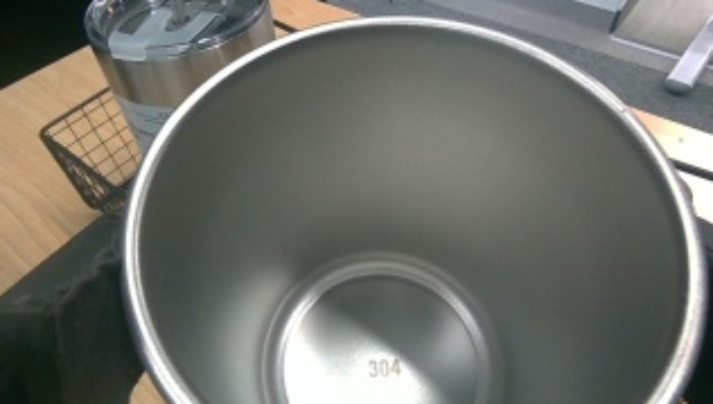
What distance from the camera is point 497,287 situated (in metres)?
0.104

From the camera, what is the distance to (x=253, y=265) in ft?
0.325

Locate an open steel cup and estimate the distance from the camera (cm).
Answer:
(411, 249), 11.8 cm

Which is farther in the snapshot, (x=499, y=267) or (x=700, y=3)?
(x=700, y=3)

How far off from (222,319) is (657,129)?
423 mm

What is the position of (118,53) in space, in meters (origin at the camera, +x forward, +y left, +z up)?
(0.205, 0.101, 0.064)

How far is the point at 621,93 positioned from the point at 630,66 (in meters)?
0.161

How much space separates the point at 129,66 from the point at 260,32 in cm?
6.1

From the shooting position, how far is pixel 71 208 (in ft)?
1.219

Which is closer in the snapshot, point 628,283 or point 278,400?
point 628,283

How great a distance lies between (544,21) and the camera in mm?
1803

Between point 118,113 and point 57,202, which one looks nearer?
point 57,202

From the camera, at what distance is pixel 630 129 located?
0.251 ft

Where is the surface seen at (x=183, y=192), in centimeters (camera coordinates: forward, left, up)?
(8.0, 2.8, 0.1)

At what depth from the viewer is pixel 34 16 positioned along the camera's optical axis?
755mm

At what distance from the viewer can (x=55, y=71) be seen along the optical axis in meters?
0.504

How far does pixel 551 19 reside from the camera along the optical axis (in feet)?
5.933

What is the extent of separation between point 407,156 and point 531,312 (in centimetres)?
3.9
